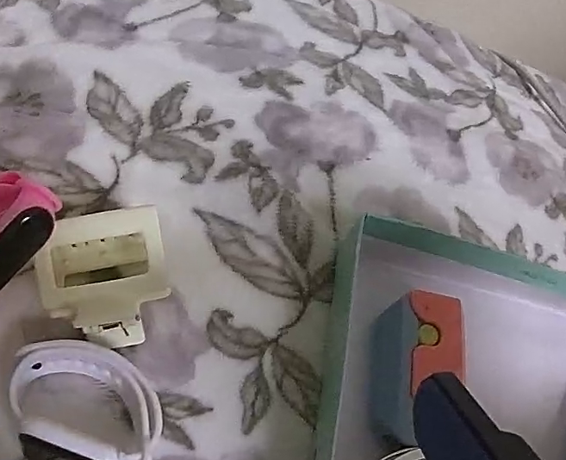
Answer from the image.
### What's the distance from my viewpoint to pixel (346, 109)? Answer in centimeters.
About 30.8 centimeters.

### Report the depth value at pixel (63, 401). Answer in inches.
About 7.3 inches.

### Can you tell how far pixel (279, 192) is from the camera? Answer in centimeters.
About 26.3 centimeters.

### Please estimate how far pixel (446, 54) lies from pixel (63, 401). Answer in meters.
About 0.350 meters.

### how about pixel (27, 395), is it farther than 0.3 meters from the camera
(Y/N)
N.

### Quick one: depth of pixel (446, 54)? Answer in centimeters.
About 37.9 centimeters.

